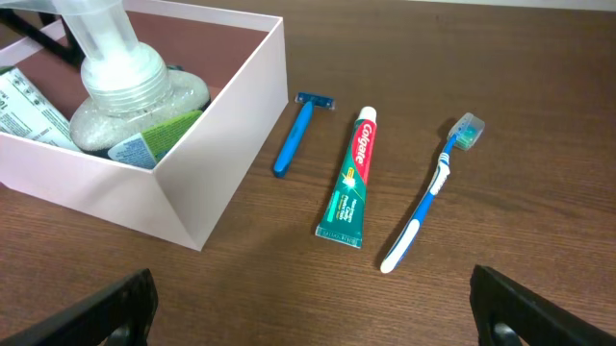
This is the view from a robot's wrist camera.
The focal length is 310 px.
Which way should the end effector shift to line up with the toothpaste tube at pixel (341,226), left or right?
right
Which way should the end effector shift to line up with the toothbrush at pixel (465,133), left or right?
right
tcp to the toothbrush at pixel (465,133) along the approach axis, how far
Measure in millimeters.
212 mm
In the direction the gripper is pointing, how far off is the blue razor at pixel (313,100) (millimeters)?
268 mm
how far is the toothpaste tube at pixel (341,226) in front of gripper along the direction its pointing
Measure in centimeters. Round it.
12 cm
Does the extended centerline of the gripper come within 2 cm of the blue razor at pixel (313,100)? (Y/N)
Y
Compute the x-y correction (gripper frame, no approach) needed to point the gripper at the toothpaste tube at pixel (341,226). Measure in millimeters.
right by 26 mm, then down by 64 mm
